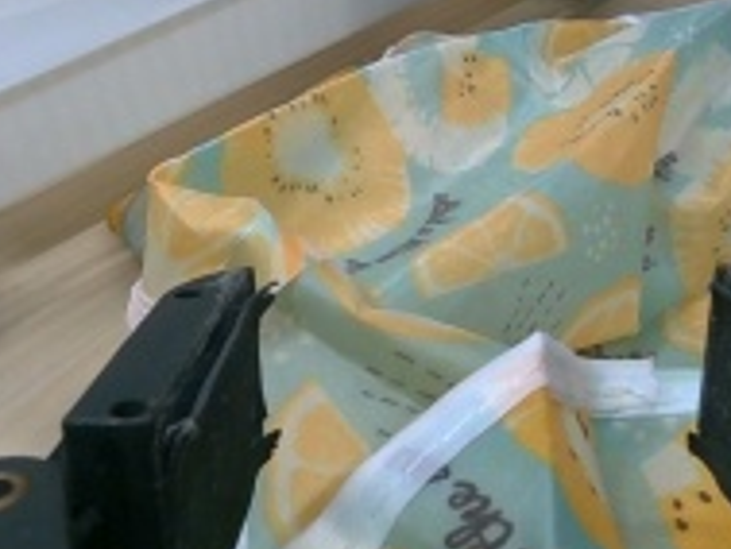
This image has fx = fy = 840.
Q: Check: the spot at pixel [651, 86] nearer than 23 cm to camera? Answer yes or no.
A: yes
Q: Ranking the spot at pixel [570, 307] and the spot at pixel [56, 222] by distance from the camera, which comes out farther? Tell me briefly.
A: The spot at pixel [56, 222] is further.
Q: I'd like the distance from the camera to the spot at pixel [442, 98]. (in centimetres) Tell me briefly.
A: Looks like 21.3 cm.
Q: Distance, the spot at pixel [442, 98] to the spot at pixel [59, 144] (centimetres)? Tell me briefly.
A: Best guess: 11.0 cm.
Q: How far off is the spot at pixel [110, 311] from whoever took this picture (centimetres)? Tell me briefly.
A: It's about 26.7 cm away.
Q: How much distance separates the camera from the spot at pixel [9, 245] (centimetres)? Tell me briefly.
A: It's roughly 29.4 cm from the lens.
Q: distance from camera to the spot at pixel [59, 144] (centimetres)? Tell me briefly.
A: Close to 24.3 cm.
Q: The spot at pixel [9, 245] is how far from the spot at pixel [110, 311] (centimetres)? Tell me briefly.
A: Approximately 5.4 cm.
